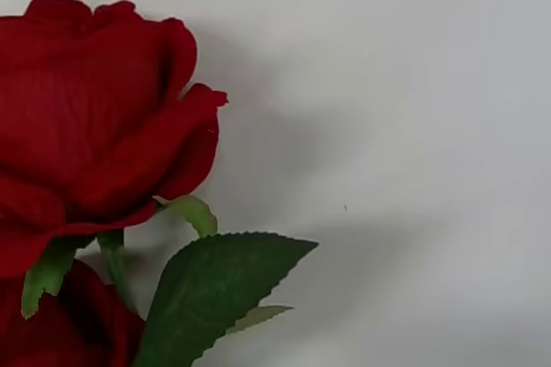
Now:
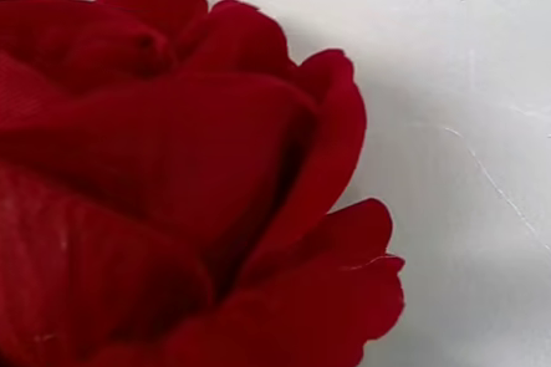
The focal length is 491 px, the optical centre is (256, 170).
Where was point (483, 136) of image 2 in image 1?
[247, 66]
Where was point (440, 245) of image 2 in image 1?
[240, 132]
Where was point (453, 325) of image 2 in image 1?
[257, 176]
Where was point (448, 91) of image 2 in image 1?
[225, 45]
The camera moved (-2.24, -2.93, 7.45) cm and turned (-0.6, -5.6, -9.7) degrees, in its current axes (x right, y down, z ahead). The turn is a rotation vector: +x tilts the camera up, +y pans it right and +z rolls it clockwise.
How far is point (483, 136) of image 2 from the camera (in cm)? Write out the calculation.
In image 1: (247, 66)
Lens distortion: small
Without the rotation = (247, 66) rotated by (0.6, 5.6, 9.7) degrees = (313, 64)
Parallax in x = 313 - 483 = -170 px
Pixels from centre = 313 - 256 = 57 px
Depth = (focal length * move right - pixels from centre * move ahead) / parallax = (491 * (-2.24) - 57 * 7.45) / (-170) = (-1099.84 - 424.65) / (-170) = -1524.49 / (-170) = 9.0 cm
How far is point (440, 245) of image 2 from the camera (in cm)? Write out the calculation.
In image 1: (240, 132)
Lens distortion: small
Without the rotation = (240, 132) rotated by (0.6, 5.6, 9.7) degrees = (295, 129)
Parallax in x = 295 - 440 = -145 px
Pixels from centre = 295 - 256 = 39 px
Depth = (focal length * move right - pixels from centre * move ahead) / parallax = (491 * (-2.24) - 39 * 7.45) / (-145) = (-1099.84 - 290.55) / (-145) = -1390.39 / (-145) = 9.6 cm
